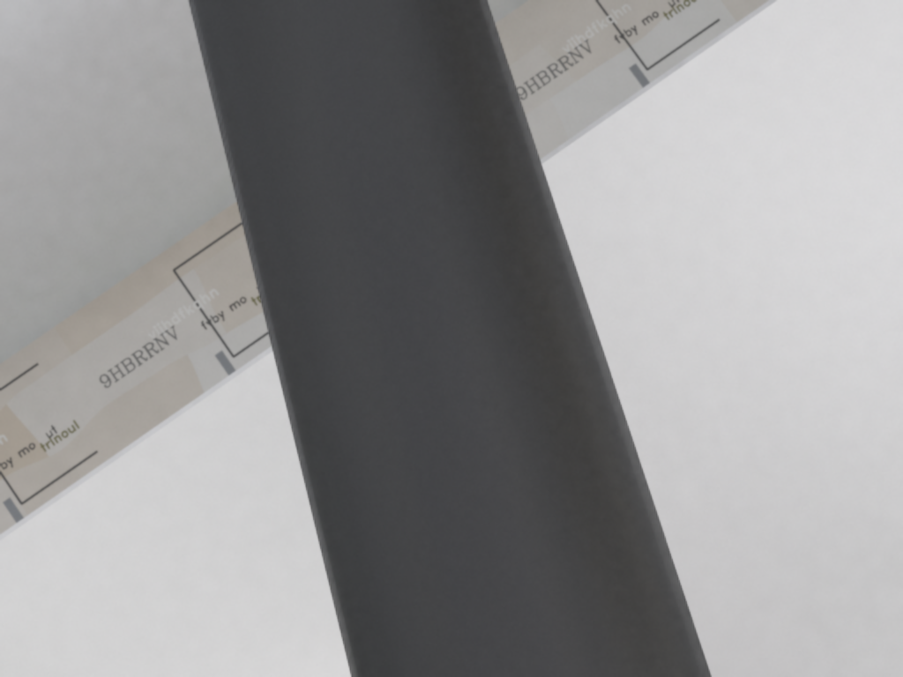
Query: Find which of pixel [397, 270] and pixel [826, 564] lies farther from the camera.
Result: Depth comparison of pixel [397, 270] and pixel [826, 564]: the farther is pixel [826, 564].
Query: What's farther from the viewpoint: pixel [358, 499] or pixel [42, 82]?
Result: Comparing pixel [42, 82] and pixel [358, 499], the more distant object is pixel [42, 82].
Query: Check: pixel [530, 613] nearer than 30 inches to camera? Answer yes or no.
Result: yes
